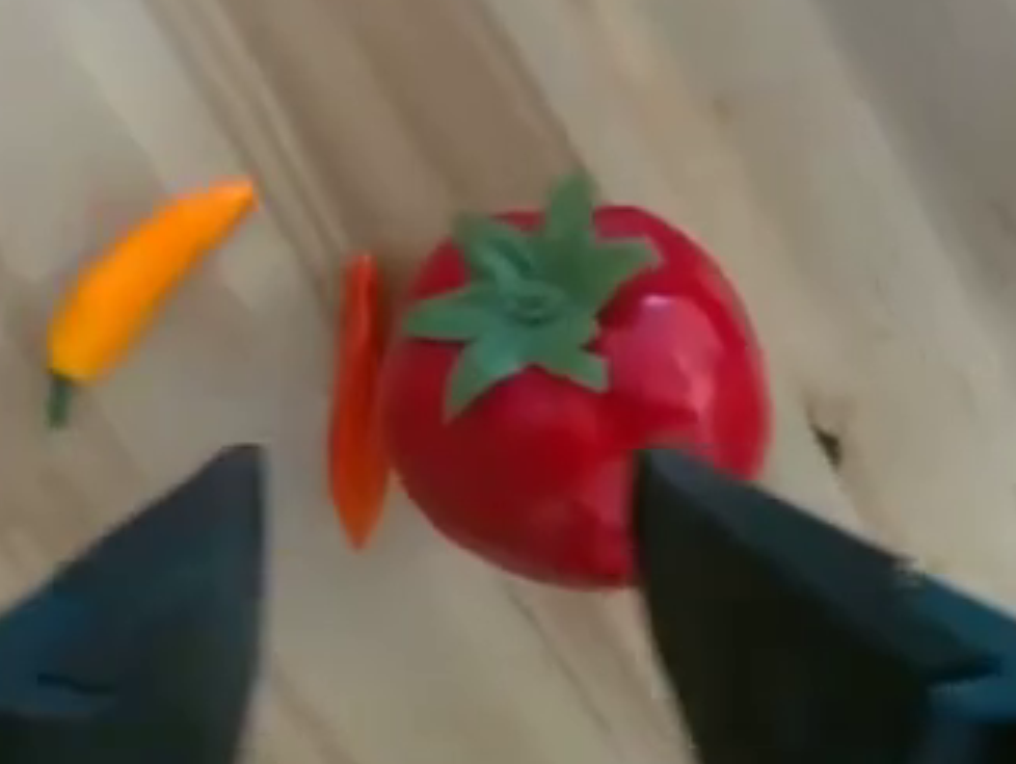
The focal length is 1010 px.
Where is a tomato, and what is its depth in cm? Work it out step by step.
Location: (571, 353)
Edges: (422, 505), (712, 259)
Size in the image = √((712 - 422)² + (505 - 259)²) = 380 px
Physical size ≈ 6.3 cm
Depth = focal length · physical size / size in the image = 1010 · 6.3 / 380 = 16.7 cm
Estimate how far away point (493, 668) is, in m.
0.23
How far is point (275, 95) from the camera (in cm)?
20.8
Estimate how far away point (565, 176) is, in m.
0.22
